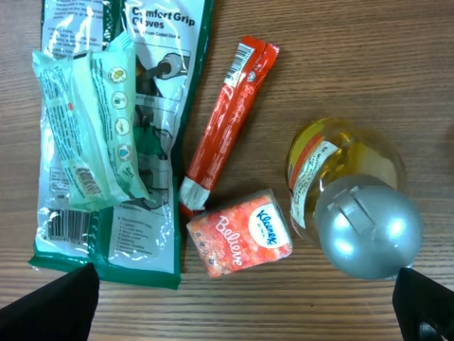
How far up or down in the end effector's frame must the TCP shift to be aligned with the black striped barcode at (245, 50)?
up by 5.7 cm
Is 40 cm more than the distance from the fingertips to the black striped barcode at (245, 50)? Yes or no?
yes
